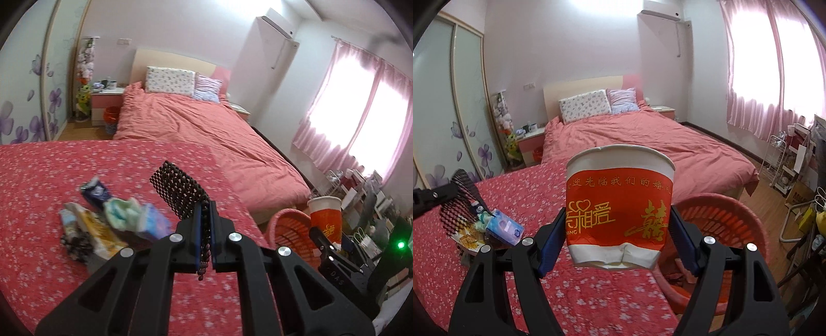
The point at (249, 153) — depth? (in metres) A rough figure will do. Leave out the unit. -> 1.2
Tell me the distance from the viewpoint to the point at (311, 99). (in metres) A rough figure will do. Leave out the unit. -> 2.1
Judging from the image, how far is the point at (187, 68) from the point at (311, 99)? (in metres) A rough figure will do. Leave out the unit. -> 2.0
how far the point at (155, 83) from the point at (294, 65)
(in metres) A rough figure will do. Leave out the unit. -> 2.5
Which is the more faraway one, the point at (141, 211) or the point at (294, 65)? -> point at (294, 65)
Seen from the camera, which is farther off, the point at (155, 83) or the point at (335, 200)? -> point at (155, 83)
